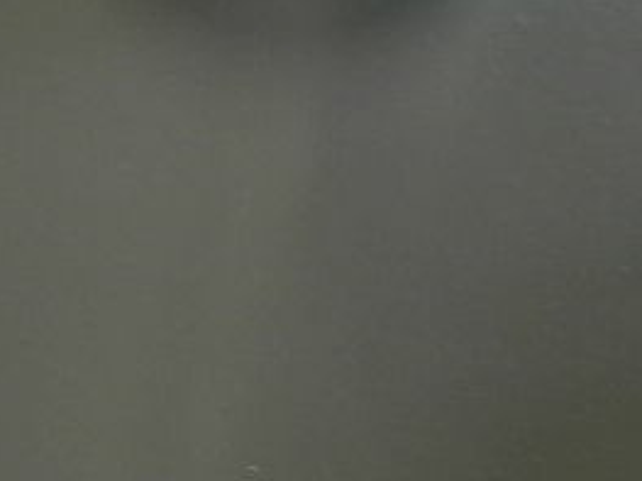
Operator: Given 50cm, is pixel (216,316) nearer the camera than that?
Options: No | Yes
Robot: Yes
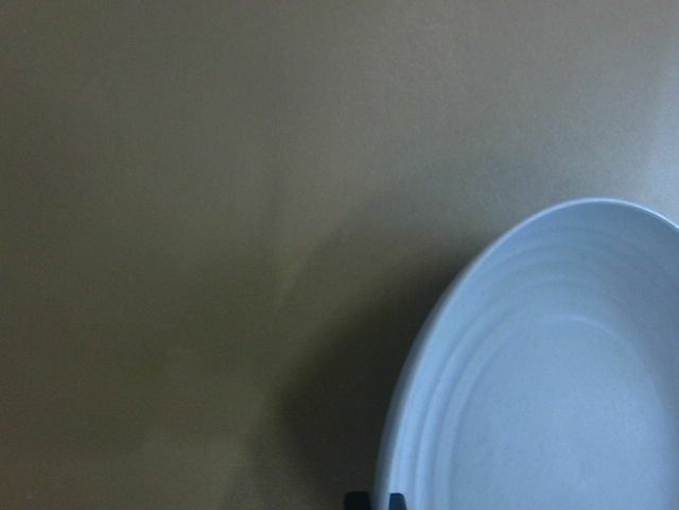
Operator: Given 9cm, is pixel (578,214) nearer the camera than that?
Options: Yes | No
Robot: No
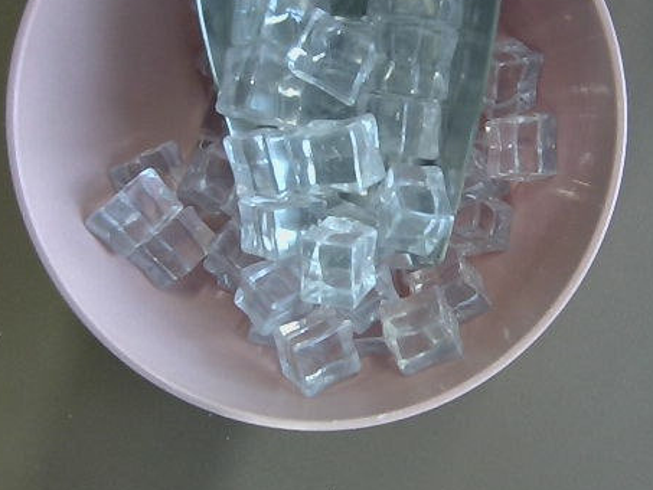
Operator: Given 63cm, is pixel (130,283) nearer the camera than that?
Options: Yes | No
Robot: Yes
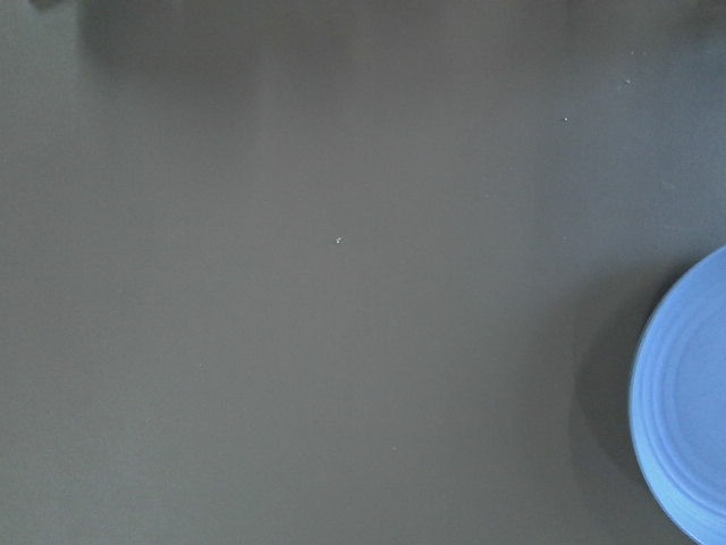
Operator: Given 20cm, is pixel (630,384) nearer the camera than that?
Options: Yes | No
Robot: No
